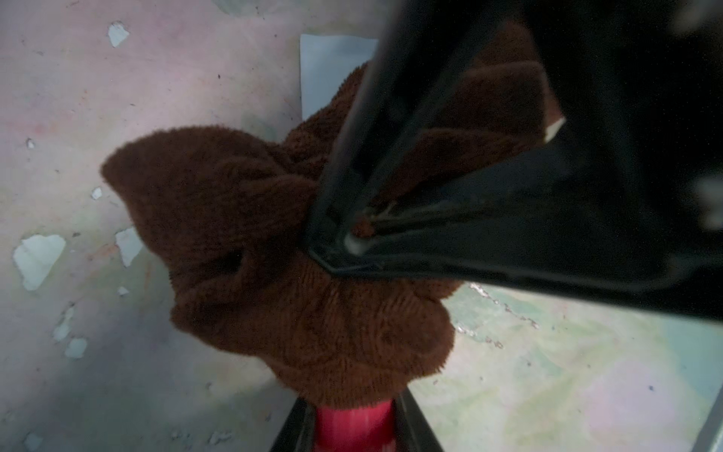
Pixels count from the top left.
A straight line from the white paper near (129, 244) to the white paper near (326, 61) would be 11.2 cm long.
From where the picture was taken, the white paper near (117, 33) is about 11.5 cm away.
